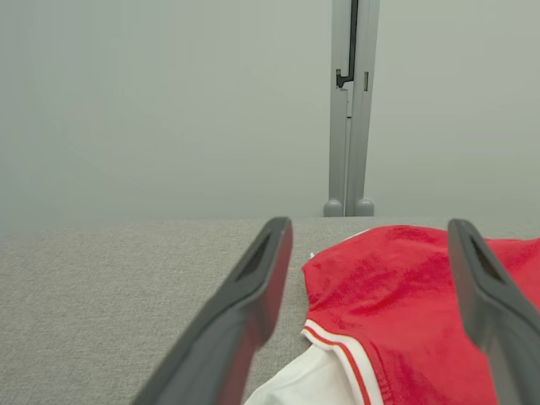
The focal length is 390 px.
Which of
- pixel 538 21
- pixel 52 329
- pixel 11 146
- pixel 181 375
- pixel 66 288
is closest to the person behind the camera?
pixel 181 375

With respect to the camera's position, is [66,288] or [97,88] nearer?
[66,288]

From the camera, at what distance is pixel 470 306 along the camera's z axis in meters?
0.076

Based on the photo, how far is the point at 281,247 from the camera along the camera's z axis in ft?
0.314

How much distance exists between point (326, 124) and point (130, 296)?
19.96 inches

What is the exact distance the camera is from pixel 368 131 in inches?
29.65

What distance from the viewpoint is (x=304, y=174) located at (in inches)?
31.42

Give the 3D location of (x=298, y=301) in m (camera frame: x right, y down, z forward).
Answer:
(0.025, 0.084, 0.333)

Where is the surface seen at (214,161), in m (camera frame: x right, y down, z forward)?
(-0.102, -0.078, 0.790)

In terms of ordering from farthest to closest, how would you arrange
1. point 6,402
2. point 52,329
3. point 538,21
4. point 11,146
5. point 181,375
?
1. point 11,146
2. point 538,21
3. point 52,329
4. point 6,402
5. point 181,375

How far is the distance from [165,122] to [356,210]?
408mm

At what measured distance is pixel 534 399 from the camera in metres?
0.053

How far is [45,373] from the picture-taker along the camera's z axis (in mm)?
297

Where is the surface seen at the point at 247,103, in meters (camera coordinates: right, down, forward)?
(-0.038, -0.181, 0.741)

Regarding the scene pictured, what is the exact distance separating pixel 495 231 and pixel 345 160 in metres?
0.396

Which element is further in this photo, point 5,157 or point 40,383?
point 5,157

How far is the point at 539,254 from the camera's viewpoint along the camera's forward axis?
284 millimetres

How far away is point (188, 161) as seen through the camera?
0.792 m

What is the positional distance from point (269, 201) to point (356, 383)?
61.9 cm

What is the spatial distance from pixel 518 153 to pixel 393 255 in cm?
65.0

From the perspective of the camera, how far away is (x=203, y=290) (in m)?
0.358

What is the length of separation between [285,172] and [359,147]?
159mm

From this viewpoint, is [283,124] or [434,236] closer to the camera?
[434,236]
